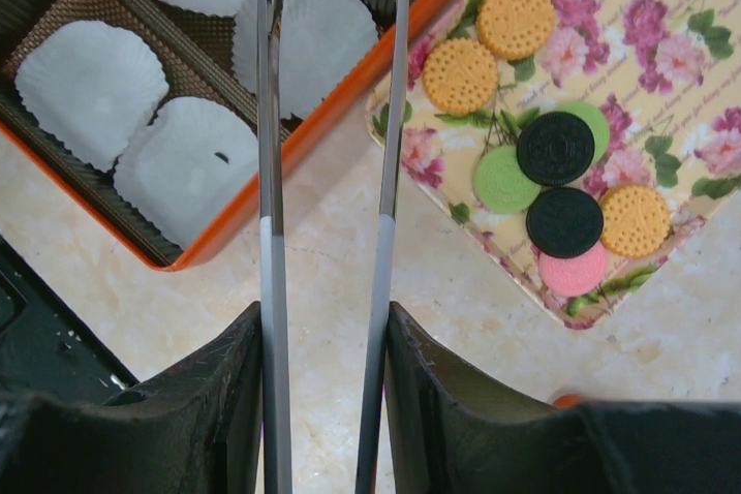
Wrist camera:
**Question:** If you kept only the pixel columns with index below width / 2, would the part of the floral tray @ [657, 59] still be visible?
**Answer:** no

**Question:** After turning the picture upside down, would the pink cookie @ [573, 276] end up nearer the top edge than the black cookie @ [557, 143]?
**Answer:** yes

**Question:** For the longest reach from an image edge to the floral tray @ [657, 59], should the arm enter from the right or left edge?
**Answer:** left

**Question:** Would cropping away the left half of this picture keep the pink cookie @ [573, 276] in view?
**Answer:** yes

